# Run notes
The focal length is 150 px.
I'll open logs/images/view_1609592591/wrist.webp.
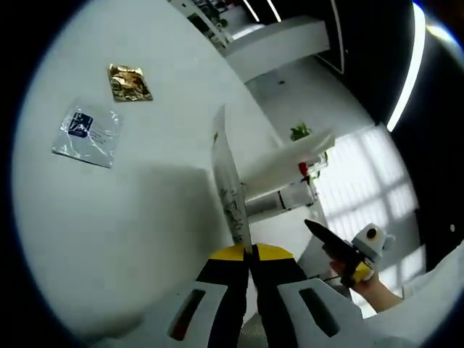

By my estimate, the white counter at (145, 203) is 0.11 metres from the camera.
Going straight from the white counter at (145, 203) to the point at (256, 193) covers 0.18 metres.
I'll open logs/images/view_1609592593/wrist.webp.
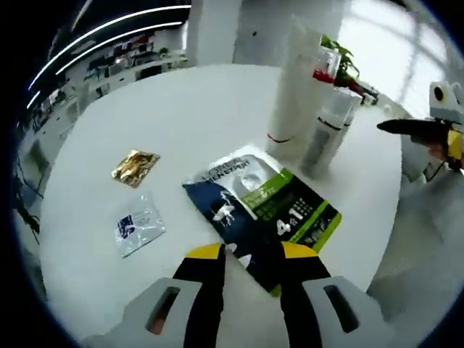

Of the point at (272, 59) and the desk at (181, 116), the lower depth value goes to the desk at (181, 116).
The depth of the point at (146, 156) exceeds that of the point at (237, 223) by 0.05 metres.
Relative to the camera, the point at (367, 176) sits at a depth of 0.22 metres.
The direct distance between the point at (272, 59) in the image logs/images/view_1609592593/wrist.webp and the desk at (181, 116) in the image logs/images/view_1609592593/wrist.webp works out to 2.82 metres.
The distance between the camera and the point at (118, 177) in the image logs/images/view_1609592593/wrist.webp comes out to 0.16 metres.
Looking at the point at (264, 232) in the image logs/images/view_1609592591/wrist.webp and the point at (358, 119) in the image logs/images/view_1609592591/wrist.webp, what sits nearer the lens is the point at (264, 232) in the image logs/images/view_1609592591/wrist.webp.
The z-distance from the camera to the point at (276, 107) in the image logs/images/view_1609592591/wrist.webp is 2.71 metres.
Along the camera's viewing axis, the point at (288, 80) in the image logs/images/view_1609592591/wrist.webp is 2.70 metres out.
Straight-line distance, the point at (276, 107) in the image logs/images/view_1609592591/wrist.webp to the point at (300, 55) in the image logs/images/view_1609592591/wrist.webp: 1.20 metres.
